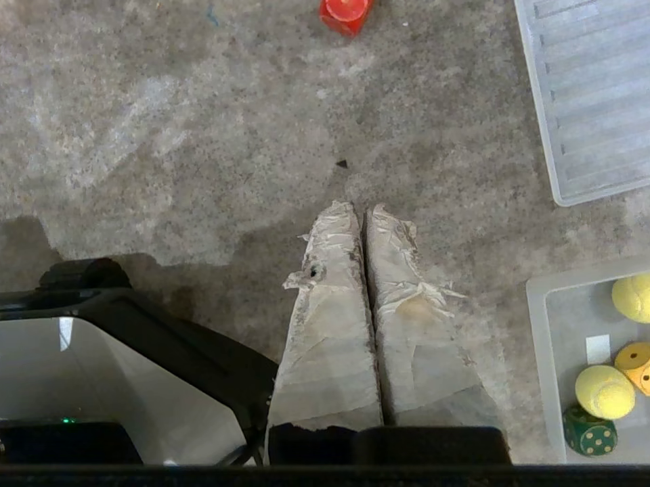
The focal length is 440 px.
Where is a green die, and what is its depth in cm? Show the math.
Position in the image: (590, 431)
Edges: (579, 453), (595, 417)
Size in the image = √((595 - 579)² + (453 - 417)²) = 39 px
Real size ≈ 5.1 cm
Distance from the camera = focal length · real size / size in the image = 440 · 5.1 / 39 = 57.5 cm
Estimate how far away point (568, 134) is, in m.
0.525
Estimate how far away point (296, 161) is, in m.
0.555
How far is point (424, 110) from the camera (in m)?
0.532
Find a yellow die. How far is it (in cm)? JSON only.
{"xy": [646, 368], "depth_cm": 52.7}
